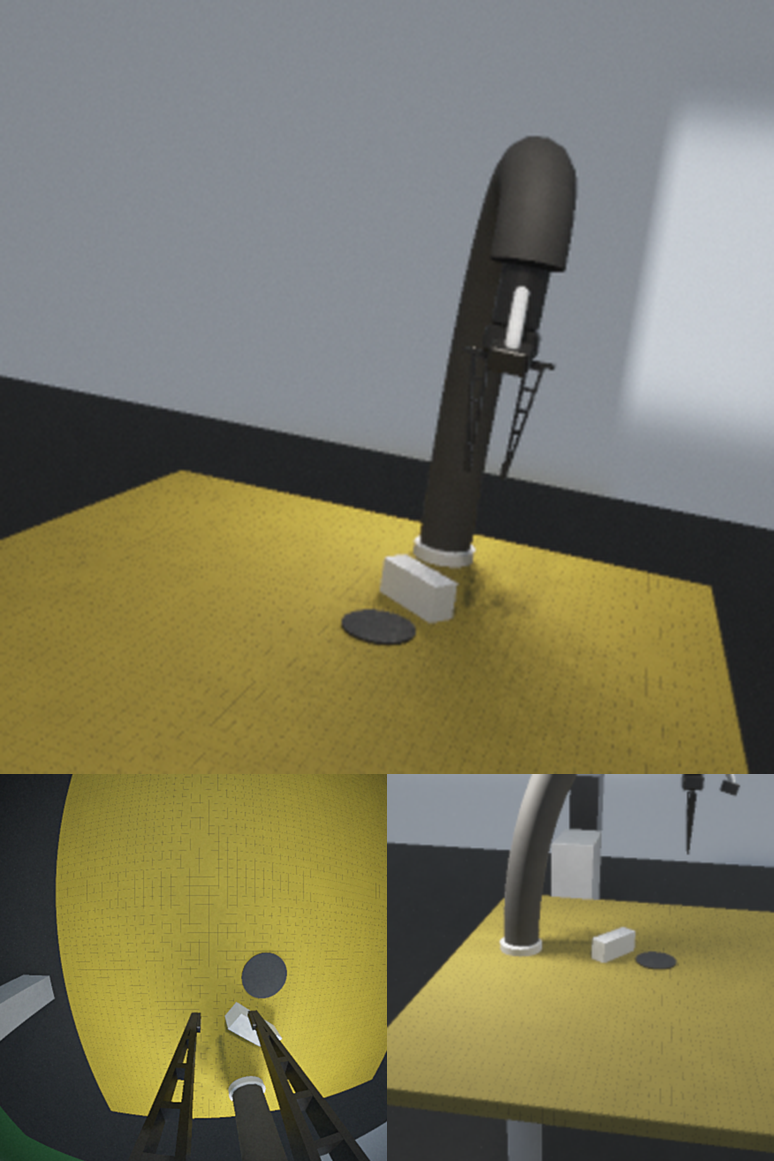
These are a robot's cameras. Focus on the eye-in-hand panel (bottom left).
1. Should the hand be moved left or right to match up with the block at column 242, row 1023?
Right, that's it.
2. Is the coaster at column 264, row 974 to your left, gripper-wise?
No
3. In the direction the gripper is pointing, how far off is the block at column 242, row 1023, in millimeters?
167 millimeters forward.
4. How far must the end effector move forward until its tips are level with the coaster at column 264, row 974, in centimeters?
I'd say 21.3 centimeters.
